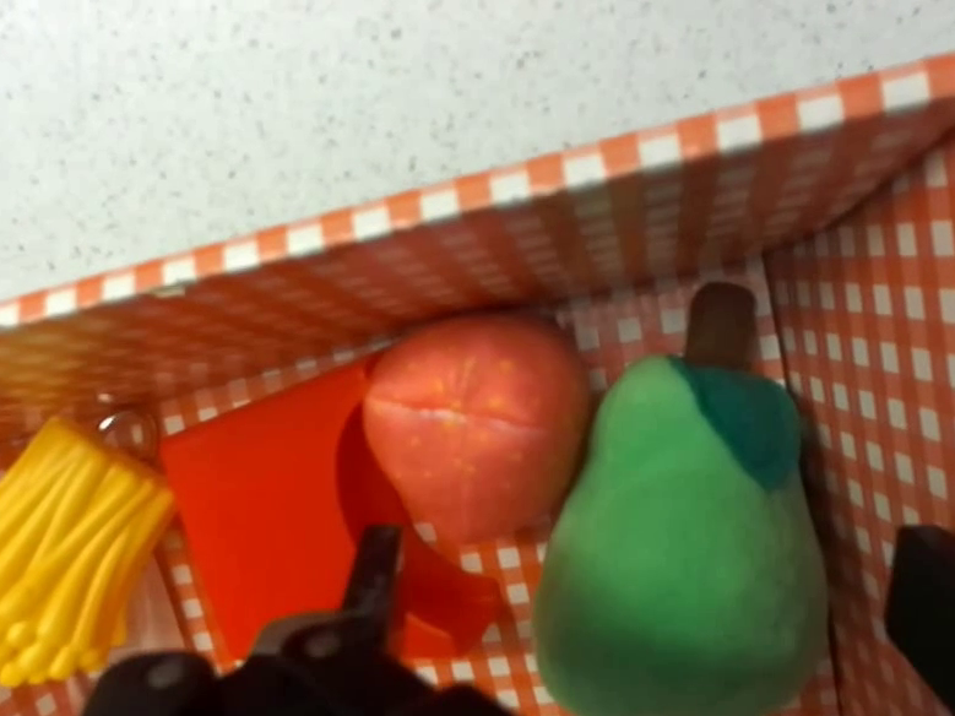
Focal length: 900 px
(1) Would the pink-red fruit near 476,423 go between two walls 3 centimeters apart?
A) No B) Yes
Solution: A) No
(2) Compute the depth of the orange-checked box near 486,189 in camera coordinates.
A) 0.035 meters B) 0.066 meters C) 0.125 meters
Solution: C) 0.125 meters
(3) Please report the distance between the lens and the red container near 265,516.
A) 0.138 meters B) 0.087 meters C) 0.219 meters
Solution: C) 0.219 meters
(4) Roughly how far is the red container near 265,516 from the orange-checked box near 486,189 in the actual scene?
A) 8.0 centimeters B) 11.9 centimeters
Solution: B) 11.9 centimeters
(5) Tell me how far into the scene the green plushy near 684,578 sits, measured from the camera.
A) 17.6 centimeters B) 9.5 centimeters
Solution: A) 17.6 centimeters
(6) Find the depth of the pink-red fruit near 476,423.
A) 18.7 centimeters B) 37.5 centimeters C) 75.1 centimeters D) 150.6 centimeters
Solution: A) 18.7 centimeters
